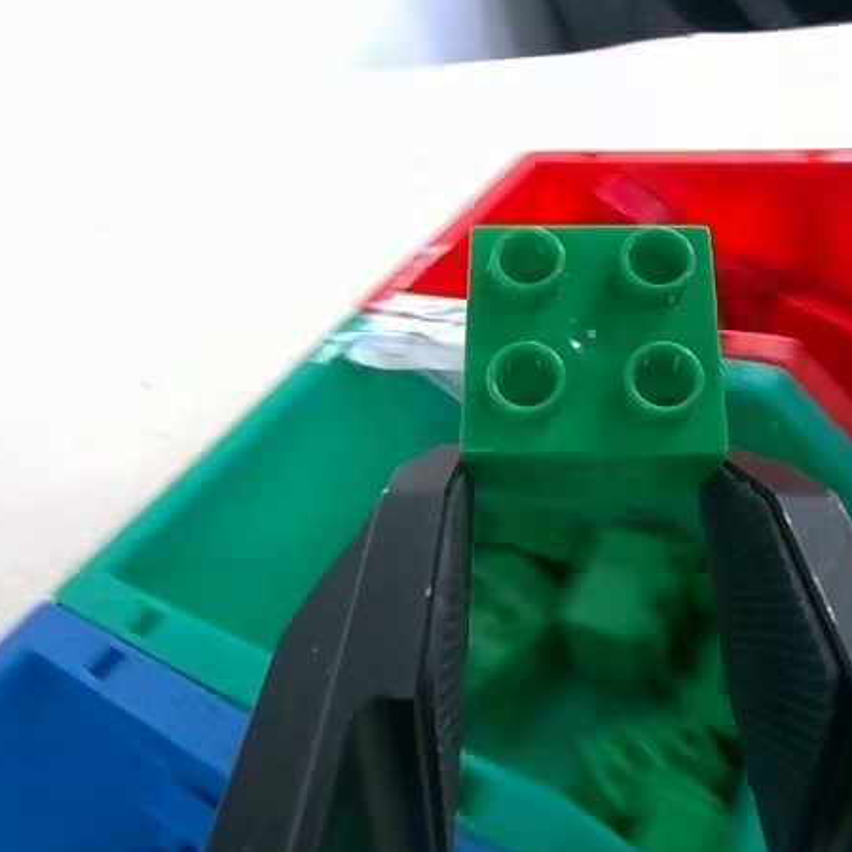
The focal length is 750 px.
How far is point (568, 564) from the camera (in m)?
0.214
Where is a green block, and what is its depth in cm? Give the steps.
Location: (592, 363)
Opposite edges: (593, 226), (593, 501)
Size in the image = 501 − 226 = 275 px
Real size ≈ 3.5 cm
Distance = focal length × real size ÷ size in the image = 750 × 3.5 ÷ 275 = 9.5 cm
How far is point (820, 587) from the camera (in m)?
0.063
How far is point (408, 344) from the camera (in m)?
0.215
